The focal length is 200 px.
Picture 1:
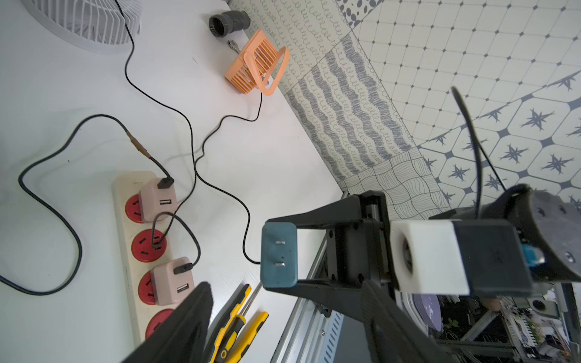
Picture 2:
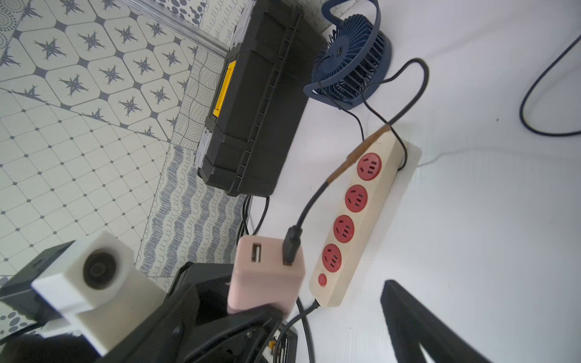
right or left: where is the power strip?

right

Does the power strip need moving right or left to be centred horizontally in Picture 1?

right

